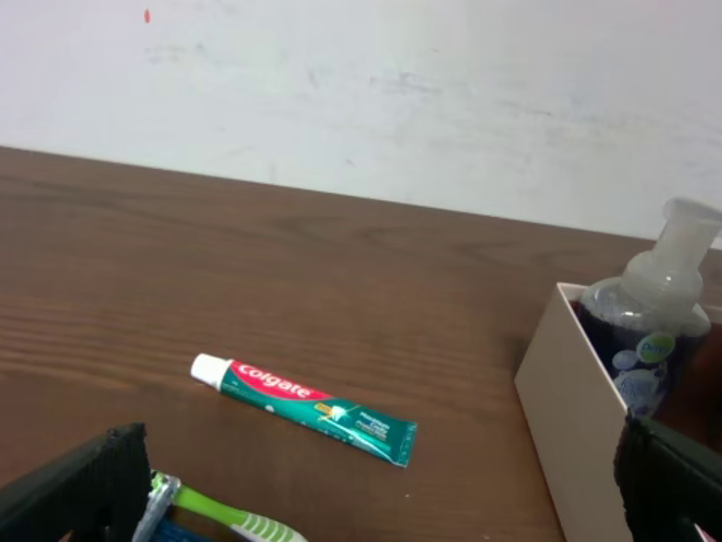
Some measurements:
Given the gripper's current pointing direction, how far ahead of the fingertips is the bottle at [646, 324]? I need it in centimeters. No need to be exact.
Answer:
17
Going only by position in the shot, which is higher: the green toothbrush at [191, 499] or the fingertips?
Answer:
the fingertips
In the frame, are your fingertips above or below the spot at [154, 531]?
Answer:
above
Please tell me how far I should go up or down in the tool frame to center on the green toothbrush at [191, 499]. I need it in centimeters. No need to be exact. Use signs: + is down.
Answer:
14
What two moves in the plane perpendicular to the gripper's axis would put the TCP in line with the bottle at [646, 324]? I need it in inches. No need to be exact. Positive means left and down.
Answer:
(-6, 3)
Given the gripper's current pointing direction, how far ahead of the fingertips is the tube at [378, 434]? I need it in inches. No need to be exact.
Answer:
6
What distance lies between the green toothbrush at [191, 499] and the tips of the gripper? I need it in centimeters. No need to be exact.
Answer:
19
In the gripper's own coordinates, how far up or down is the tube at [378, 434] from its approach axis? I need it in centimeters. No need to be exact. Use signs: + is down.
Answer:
15
